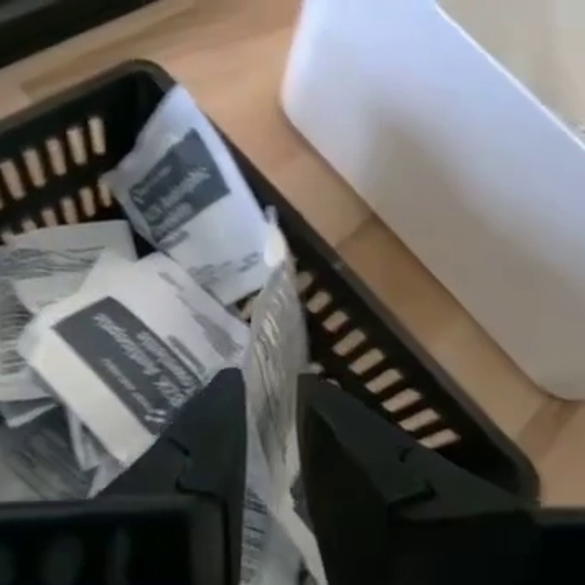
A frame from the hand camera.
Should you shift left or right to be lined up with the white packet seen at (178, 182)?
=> I'm going with left.
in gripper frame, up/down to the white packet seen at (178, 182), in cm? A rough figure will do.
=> Roughly 4 cm up.
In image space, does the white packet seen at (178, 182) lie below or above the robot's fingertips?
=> The white packet seen at (178, 182) appears above the robot's fingertips in the picture.
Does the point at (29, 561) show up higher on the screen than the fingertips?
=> No.
